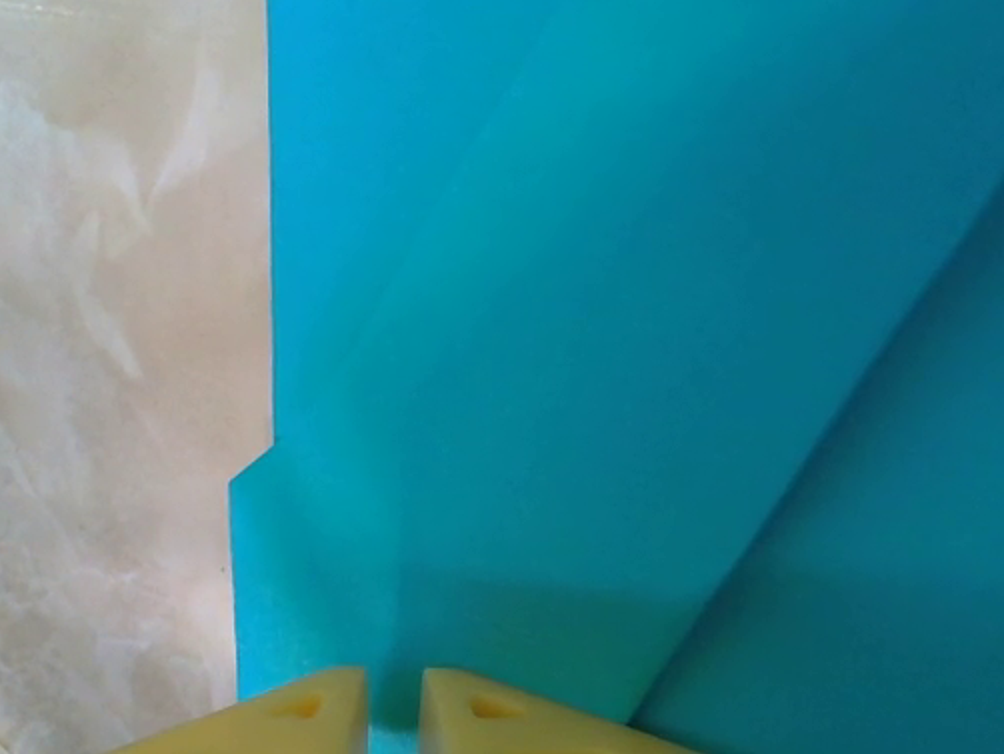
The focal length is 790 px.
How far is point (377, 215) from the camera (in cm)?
8.1
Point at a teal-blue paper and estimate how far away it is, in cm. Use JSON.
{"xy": [523, 483], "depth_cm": 7.6}
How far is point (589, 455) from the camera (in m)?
0.07
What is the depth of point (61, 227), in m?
0.13
